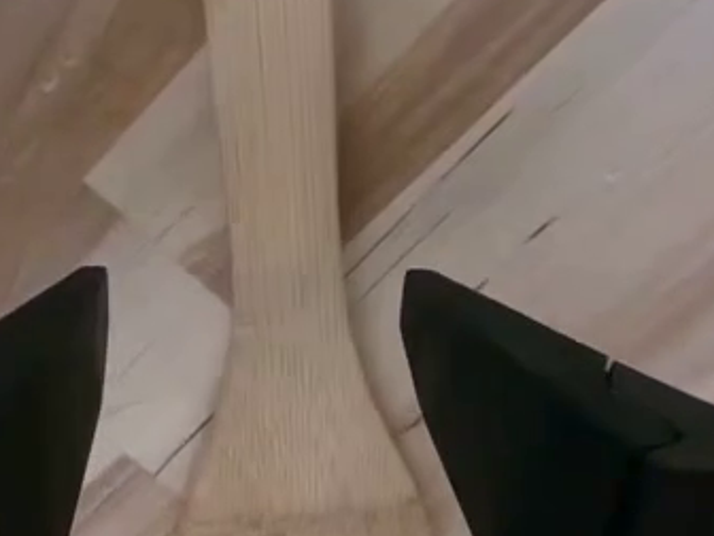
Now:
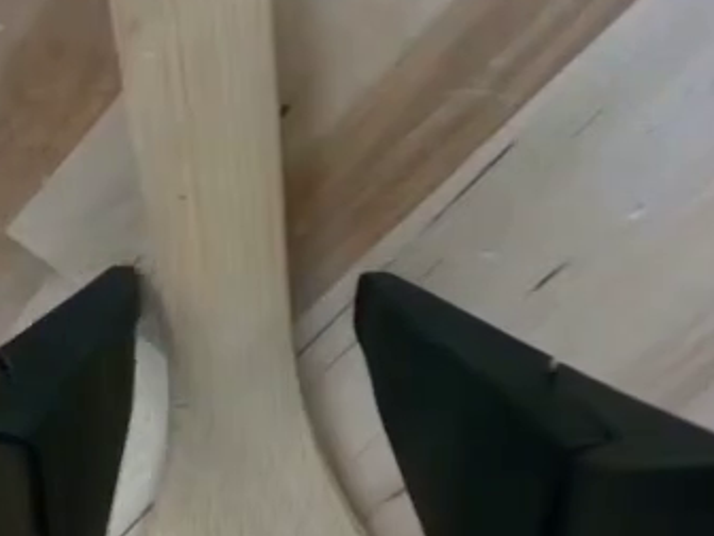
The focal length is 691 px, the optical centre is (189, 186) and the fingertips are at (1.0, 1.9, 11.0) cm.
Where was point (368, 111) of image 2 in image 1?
[388, 86]
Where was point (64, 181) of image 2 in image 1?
[135, 138]
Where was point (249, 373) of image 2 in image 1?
[302, 295]
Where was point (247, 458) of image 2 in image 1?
[294, 369]
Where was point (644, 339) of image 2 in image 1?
[624, 288]
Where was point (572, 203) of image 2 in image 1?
[554, 169]
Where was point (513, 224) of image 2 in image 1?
[508, 184]
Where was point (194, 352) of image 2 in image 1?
[254, 277]
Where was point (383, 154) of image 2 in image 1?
[401, 121]
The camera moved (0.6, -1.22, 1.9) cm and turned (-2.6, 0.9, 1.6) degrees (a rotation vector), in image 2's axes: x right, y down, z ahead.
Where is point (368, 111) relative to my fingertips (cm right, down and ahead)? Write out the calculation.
In image 1: (388, 86)
Lens distortion: small
Corrected for the turn = (388, 86) rotated by (2.6, -0.9, -1.6) degrees = (374, 49)
Parallax in y = 49 − 111 = -62 px
Pixels from centre = 49 − 186 = -137 px
Depth = (focal length × move down − pixels from centre × move ahead) / parallax = (691 × (-1.22) − (-137) × 1.9) / (-62) = (-843.02 − (-260.3)) / (-62) = -582.72 / (-62) = 9.4 cm
Right of the camera = (x − centre x) × depth / focal length = (368 − 189) × 9.4 / 691 = 2.4 cm
Down from the camera = (y − centre y) × depth / focal length = (111 − 186) × 9.4 / 691 = -1.0 cm
Offset = (right, down, depth) − fingertips = (2.4, -1.0, 9.4) − (1.0, 1.9, 11.0) = (1.4, -2.9, -1.6) cm
Would the fingertips close on that exact spot? no
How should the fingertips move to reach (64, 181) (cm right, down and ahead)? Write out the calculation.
In image 1: (135, 138)
Lens distortion: small
Corrected for the turn = (135, 138) rotated by (2.6, -0.9, -1.6) degrees = (122, 108)
Parallax in y = 108 − 181 = -73 px
Pixels from centre = 108 − 186 = -78 px
Depth = (focal length × move down − pixels from centre × move ahead) / parallax = (691 × (-1.22) − (-78) × 1.9) / (-73) = (-843.02 − (-148.2)) / (-73) = -694.82 / (-73) = 9.5 cm
Right of the camera = (x − centre x) × depth / focal length = (64 − 189) × 9.5 / 691 = -1.7 cm
Down from the camera = (y − centre y) × depth / focal length = (181 − 186) × 9.5 / 691 = -0.1 cm
Offset = (right, down, depth) − fingertips = (-1.7, -0.1, 9.5) − (1.0, 1.9, 11.0) = (-2.7, -2.0, -1.5) cm
Would the fingertips close on that exact spot? no
